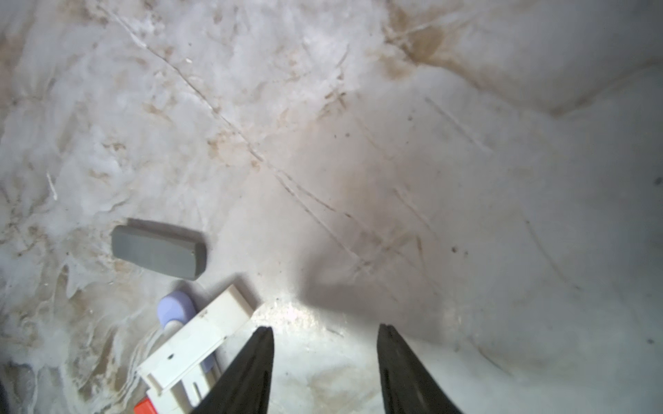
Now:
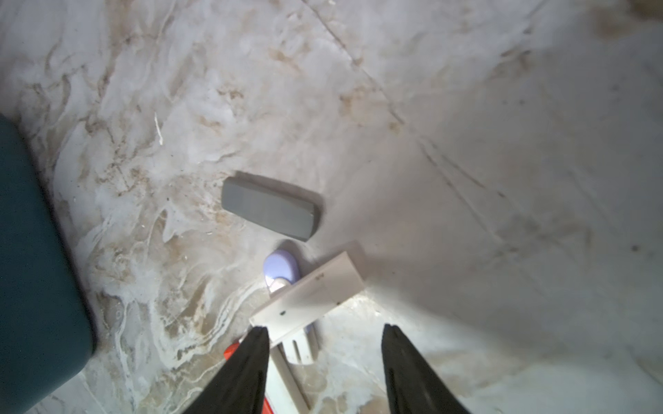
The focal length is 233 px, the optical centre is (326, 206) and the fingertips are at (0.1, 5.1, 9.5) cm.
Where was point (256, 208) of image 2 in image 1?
[144, 253]
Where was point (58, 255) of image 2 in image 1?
out of view
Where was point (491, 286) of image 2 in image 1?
[357, 299]
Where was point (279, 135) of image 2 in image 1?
[162, 181]
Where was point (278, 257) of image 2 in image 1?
[170, 300]
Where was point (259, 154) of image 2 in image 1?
[147, 200]
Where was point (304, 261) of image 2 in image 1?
[200, 299]
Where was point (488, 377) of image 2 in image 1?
[372, 388]
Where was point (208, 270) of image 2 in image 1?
[113, 322]
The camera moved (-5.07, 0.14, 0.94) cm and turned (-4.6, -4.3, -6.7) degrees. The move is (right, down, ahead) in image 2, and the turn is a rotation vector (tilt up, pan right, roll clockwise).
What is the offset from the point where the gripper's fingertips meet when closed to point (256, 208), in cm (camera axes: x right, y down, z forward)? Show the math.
In image 1: (144, 253)
Lens distortion: small
With the camera's turn undone = (144, 253) rotated by (4.6, 4.3, 6.7) degrees = (169, 213)
Disparity in x = 169 - 256 = -87 px
Pixels from centre = 169 - 326 = -157 px
Depth = (focal length · move right - pixels from centre · move ahead) / disparity = (233 · (-5.07) - (-157) · 0.94) / (-87) = (-1181.31 - (-147.58)) / (-87) = -1033.73 / (-87) = 11.9 cm
Right of the camera = (x - centre x) · depth / focal length = (256 - 326) · 11.9 / 233 = -3.6 cm
Down from the camera = (y - centre y) · depth / focal length = (208 - 206) · 11.9 / 233 = 0.1 cm
Offset = (right, down, depth) - fingertips = (-3.6, 0.1, 11.9) - (0.1, 5.1, 9.5) = (-3.7, -5.0, 2.4) cm
If I closed now, would that point be between the fingertips? no
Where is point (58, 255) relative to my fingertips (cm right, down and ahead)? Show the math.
In image 1: out of view, so can't triangulate
Estimated depth ≈ 18.3 cm
Right of the camera ≈ -21.2 cm
Down from the camera ≈ 3.6 cm
Offset = (right, down, depth) - fingertips = (-21.2, 3.6, 18.3) - (0.1, 5.1, 9.5) = (-21.3, -1.5, 8.8) cm
If I closed now, would that point be between the fingertips? no
